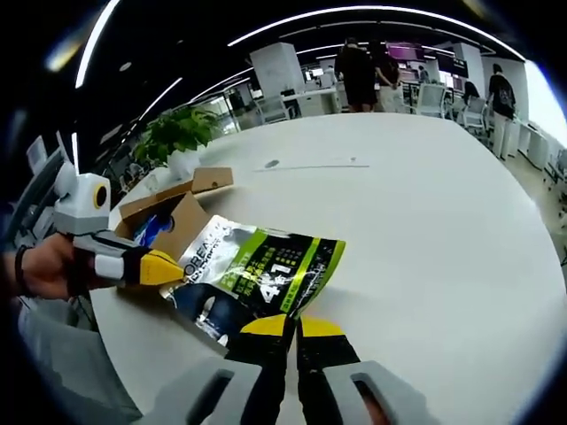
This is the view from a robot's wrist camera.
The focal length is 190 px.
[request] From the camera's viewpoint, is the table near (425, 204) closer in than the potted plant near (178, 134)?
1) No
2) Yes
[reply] 2
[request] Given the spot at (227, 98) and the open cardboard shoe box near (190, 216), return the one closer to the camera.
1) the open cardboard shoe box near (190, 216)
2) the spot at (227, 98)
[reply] 1
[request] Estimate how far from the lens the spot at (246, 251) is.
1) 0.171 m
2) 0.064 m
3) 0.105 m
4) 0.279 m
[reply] 1
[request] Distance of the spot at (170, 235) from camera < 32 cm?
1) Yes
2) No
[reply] 1
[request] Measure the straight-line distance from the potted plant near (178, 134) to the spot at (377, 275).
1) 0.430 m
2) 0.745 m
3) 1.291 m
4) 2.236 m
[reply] 2
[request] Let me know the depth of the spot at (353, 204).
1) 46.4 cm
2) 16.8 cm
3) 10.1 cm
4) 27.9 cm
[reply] 4
